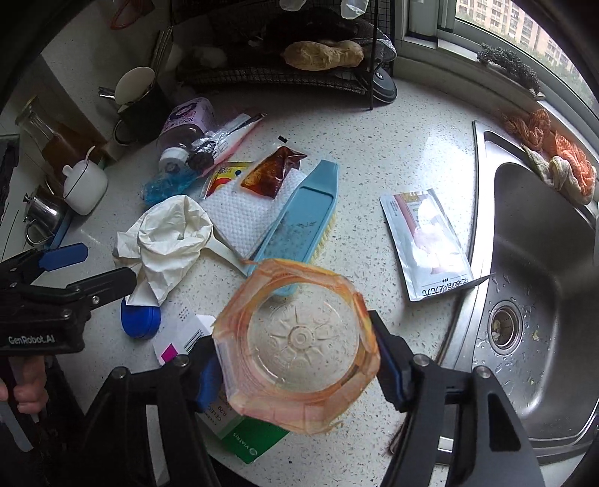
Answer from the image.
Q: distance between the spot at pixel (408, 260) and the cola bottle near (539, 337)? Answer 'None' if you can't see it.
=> None
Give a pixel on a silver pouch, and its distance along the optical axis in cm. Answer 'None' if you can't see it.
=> (427, 244), 16.6 centimetres
